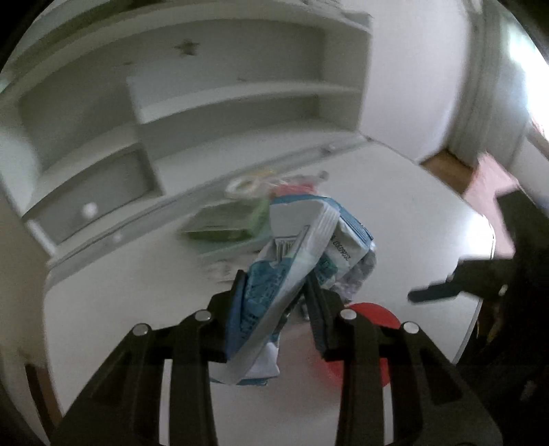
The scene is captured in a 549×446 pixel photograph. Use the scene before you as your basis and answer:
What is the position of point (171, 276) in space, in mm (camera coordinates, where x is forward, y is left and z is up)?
(214, 118, -57)

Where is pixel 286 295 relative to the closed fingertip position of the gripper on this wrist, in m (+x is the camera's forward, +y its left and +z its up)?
(-0.031, -0.006, 0.001)

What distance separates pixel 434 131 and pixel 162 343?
7.386 ft

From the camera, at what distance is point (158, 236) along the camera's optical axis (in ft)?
0.824

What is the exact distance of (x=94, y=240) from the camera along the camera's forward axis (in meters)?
0.238

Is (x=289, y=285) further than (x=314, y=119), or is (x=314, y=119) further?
(x=314, y=119)

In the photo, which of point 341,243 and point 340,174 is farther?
point 340,174

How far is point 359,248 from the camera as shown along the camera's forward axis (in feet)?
0.421

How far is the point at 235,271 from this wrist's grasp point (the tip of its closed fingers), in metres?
0.101

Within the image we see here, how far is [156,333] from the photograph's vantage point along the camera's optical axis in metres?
0.068

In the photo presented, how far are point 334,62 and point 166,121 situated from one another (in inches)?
17.42

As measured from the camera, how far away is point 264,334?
9.2 cm

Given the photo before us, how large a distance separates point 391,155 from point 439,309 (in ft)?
1.216

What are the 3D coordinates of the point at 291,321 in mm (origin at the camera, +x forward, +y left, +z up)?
(187, -16, -91)

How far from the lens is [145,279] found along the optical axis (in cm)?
20.7

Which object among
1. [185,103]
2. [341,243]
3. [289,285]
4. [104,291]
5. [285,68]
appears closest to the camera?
[289,285]

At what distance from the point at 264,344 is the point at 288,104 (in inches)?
21.82

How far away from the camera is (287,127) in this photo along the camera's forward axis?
497mm

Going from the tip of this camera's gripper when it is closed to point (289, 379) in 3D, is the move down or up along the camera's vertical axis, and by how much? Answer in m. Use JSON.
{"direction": "down", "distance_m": 0.099}

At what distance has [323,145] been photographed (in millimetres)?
427

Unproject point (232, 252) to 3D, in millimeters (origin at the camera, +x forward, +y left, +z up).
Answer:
(210, 43, -27)

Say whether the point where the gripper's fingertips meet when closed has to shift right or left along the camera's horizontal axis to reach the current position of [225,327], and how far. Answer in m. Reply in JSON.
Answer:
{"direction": "left", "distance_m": 0.019}

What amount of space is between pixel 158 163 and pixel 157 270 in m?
0.265

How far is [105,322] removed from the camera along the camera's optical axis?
6.43 inches

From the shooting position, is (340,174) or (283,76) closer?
(340,174)

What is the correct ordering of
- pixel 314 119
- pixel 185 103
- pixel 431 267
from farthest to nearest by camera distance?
pixel 314 119 > pixel 185 103 > pixel 431 267

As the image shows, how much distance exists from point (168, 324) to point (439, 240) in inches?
15.01
